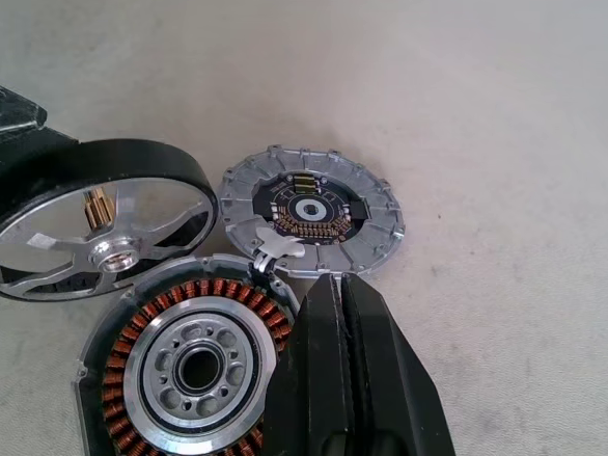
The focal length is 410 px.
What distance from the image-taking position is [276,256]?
16.6 cm

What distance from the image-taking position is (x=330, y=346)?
7.2cm

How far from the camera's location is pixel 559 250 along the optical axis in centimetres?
19.7

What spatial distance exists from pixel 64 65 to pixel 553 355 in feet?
1.145

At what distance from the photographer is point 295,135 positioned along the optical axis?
24.5cm

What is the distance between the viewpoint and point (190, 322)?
158 millimetres

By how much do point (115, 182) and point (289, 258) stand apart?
0.079m

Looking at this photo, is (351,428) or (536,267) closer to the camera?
(351,428)

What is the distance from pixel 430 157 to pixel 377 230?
0.224 feet

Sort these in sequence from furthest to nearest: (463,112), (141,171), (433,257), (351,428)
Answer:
(463,112) > (433,257) > (141,171) > (351,428)

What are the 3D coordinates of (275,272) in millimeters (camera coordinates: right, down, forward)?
(-12, 18, 169)

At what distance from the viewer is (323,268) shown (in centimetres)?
17.0

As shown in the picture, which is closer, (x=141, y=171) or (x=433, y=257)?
(x=141, y=171)

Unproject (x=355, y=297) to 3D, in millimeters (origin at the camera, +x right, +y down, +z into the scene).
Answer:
(11, 14, 85)

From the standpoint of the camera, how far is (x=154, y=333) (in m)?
0.156

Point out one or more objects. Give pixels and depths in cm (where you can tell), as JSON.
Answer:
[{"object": "rotor", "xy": [88, 222]}, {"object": "housing", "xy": [188, 368], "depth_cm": 15.3}]

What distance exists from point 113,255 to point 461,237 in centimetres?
15.7

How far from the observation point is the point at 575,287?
187 mm
